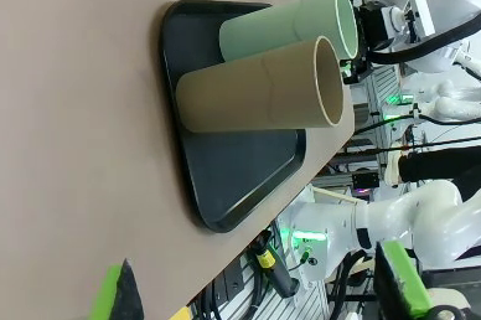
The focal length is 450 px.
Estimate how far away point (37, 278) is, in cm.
27.6
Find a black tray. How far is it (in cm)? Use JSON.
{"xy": [231, 169], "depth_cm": 54.3}
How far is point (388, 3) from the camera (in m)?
0.69
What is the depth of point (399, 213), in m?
0.90
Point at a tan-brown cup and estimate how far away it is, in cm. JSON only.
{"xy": [283, 88], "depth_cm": 39.5}
